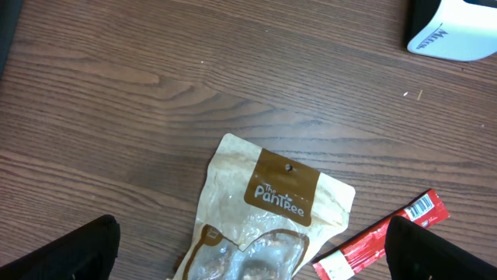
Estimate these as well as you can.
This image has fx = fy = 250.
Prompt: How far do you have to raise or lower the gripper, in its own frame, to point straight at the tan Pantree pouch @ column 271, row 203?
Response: Down 9.1 centimeters.

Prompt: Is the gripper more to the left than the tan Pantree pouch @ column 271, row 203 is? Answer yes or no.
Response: Yes.

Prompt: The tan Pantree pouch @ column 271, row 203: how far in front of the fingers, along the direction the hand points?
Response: Approximately 12.4 centimeters.

